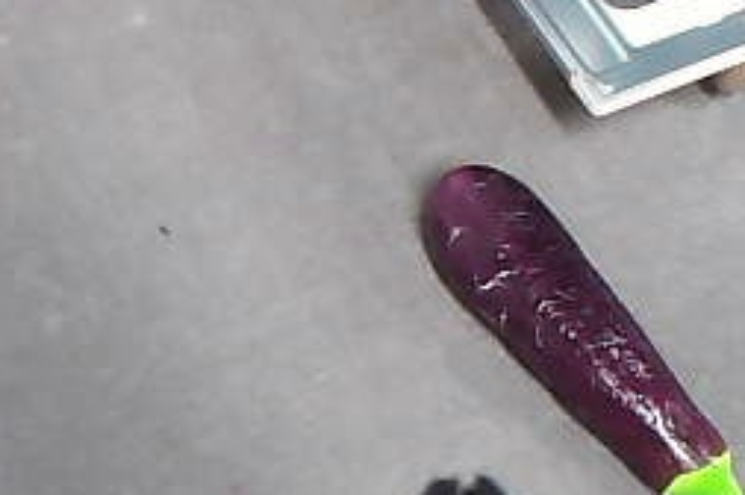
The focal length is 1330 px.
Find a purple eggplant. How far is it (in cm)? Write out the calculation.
Location: (507, 257)
Edge pixels: (550, 394), (631, 316)
Size in the image = sqrt((631 - 550)**2 + (394 - 316)**2) = 112 px
Actual size ~ 4.0 cm
Depth = focal length * actual size / size in the image = 1330 * 4.0 / 112 = 47.5 cm
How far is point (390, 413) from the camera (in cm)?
48.5
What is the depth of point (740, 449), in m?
0.49
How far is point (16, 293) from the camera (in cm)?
49.2
